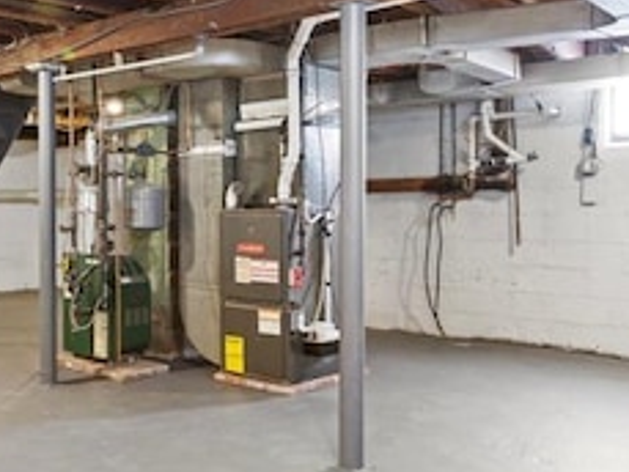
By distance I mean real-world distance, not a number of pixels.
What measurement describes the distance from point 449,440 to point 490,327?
2.93m

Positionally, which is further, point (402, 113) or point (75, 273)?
point (402, 113)

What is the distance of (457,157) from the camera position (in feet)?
22.6

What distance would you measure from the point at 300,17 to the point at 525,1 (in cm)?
164

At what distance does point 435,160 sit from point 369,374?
2409mm

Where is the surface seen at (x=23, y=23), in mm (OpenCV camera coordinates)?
(-1753, -1288, 4529)

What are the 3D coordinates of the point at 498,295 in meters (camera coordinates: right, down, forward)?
(1.35, 0.45, 6.74)

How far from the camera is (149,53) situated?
4885 mm

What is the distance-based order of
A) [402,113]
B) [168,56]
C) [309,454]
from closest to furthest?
[309,454]
[168,56]
[402,113]

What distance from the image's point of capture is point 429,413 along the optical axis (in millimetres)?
4429

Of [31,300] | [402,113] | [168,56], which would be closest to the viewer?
[168,56]

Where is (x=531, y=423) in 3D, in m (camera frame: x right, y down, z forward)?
(1.02, 0.93, 4.34)

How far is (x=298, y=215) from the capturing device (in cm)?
471

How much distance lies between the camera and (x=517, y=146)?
662 cm

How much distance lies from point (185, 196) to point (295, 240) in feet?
3.64

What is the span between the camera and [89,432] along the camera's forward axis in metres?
3.74

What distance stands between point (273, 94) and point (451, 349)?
2.51 meters

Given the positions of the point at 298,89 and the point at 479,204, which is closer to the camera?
the point at 298,89

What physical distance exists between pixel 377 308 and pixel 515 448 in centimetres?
347

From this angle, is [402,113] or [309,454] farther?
[402,113]

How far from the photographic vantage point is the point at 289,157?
4692 mm

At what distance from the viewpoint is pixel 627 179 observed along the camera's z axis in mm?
6170

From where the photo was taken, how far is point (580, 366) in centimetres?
586
